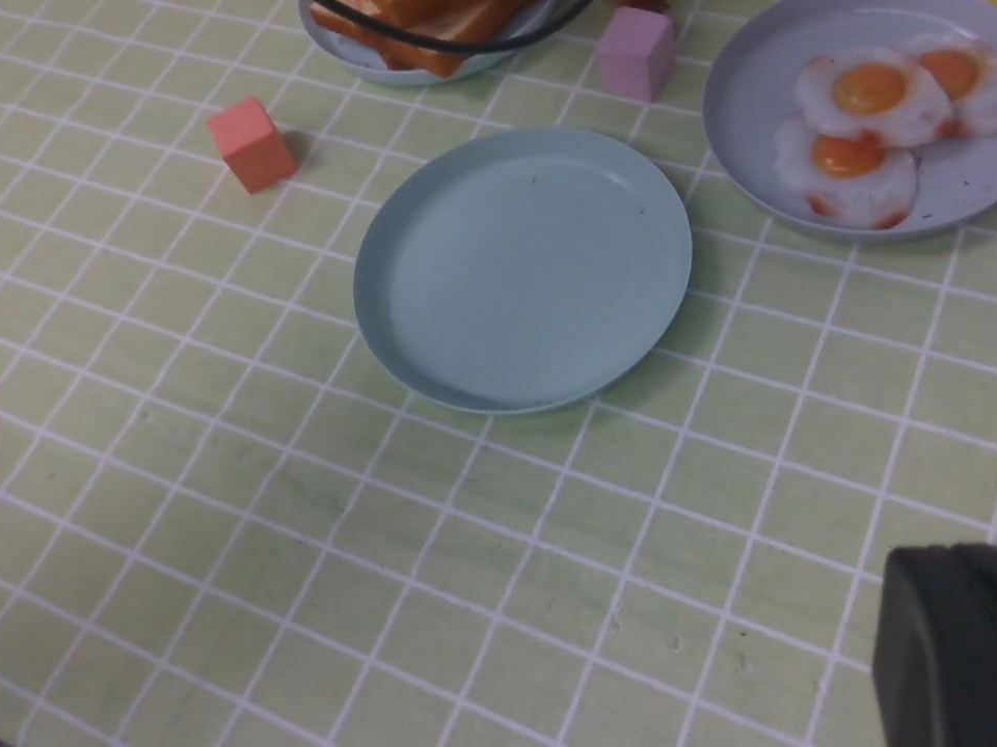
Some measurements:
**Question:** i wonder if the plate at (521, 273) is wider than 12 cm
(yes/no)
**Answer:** yes

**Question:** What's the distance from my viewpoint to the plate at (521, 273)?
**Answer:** Maybe 52.6 cm.

